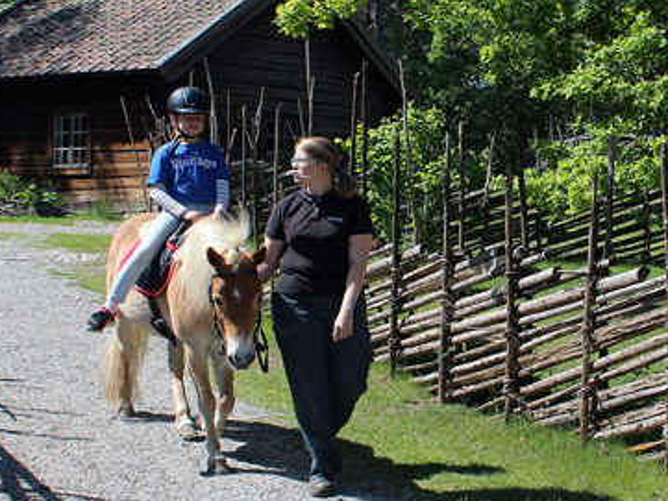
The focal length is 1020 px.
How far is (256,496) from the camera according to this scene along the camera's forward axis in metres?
4.86

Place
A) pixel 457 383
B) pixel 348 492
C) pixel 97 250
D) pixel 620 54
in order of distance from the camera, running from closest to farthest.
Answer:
pixel 348 492 → pixel 457 383 → pixel 620 54 → pixel 97 250

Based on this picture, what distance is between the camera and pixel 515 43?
34.8ft

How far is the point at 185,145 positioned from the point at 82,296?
463cm

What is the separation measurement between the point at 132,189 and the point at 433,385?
40.4 feet

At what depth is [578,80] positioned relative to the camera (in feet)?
28.0

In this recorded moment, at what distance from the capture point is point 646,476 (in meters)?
5.31

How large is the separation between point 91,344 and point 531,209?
292 inches

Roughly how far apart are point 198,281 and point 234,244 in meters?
0.33

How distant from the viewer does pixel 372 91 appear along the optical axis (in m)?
21.6

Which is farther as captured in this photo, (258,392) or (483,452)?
(258,392)

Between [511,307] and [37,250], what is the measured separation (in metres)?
8.19

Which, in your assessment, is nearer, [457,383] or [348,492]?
[348,492]

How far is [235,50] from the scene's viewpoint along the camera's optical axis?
18.8m

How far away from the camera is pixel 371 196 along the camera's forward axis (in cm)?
1174

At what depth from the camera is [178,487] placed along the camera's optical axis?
493cm

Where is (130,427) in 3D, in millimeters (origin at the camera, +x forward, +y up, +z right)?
(5924, -1034, -1185)

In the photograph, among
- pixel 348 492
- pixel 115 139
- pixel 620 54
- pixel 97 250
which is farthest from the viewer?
pixel 115 139

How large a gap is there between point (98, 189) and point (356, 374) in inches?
588

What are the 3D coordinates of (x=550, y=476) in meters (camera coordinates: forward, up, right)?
(5.37, -1.19, 1.14)

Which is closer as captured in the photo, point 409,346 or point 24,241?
point 409,346

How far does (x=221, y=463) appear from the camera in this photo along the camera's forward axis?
5.17 meters

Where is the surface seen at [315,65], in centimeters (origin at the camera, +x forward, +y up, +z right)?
(2022, 367, -37)
